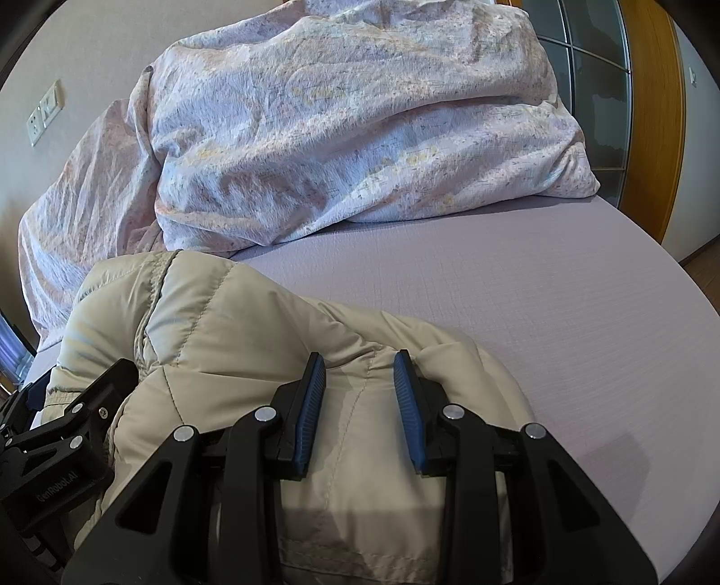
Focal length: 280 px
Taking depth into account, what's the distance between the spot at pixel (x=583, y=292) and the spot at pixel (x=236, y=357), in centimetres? 24.7 centimetres.
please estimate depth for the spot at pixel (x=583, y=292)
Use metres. 0.174 metres.
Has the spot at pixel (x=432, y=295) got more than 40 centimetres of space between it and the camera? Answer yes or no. No.
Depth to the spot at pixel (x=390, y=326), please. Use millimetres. 136 millimetres.
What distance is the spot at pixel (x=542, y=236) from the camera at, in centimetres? 23.6 centimetres.
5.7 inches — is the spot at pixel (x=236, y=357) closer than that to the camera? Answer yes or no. Yes.
